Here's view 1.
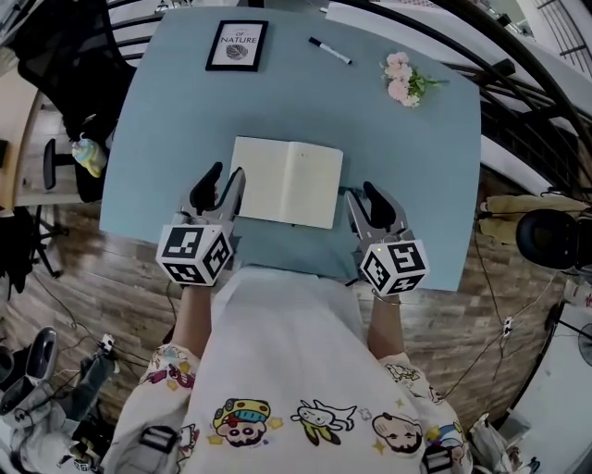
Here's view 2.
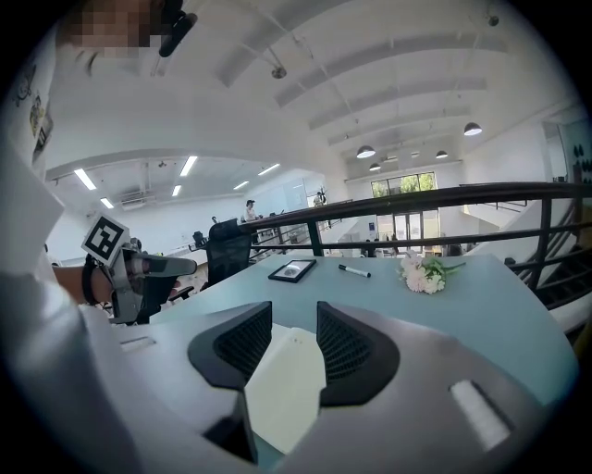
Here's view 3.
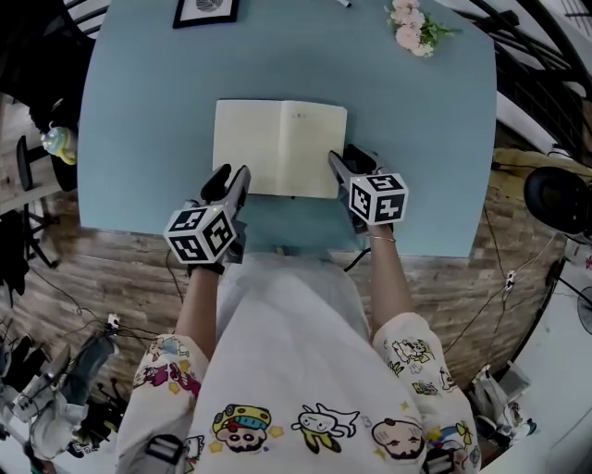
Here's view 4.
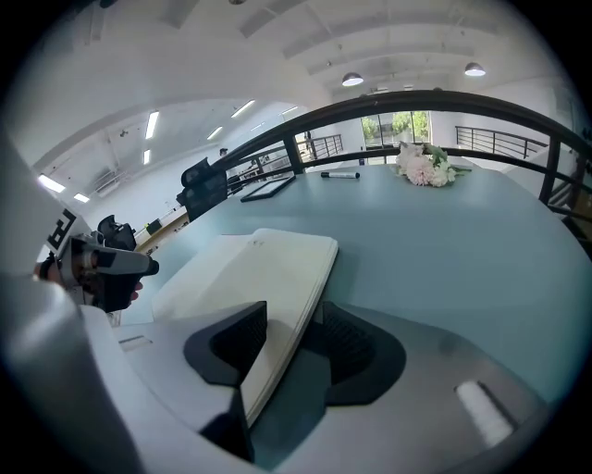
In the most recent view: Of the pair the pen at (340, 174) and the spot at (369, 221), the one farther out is the pen at (340, 174).
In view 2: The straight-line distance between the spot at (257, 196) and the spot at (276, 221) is 5.72 metres.
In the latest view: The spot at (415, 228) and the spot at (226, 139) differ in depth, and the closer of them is the spot at (415, 228).
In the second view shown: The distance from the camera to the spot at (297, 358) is 0.21 metres.
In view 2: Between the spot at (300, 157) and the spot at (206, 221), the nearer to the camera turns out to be the spot at (300, 157).
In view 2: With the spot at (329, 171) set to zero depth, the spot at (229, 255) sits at -3.75 metres.
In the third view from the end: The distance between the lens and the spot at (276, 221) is 1.00 metres.
